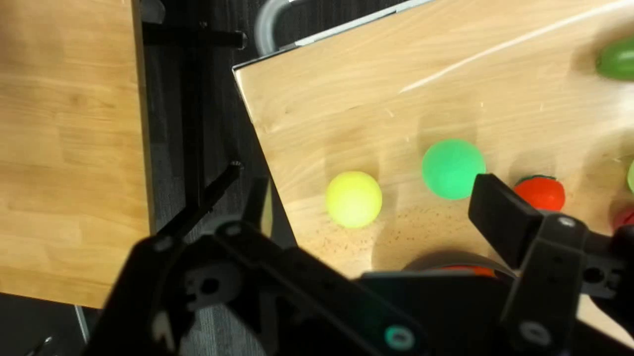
Moving sideways, through which edge could the red fruit at (x=540, y=189) leave the frame after the shorter trip: left or right? -> right
If the arm slides the red fruit at (x=540, y=189) to the left in the image, does that move it away from or toward the soft yellow-green ball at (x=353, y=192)? -> toward
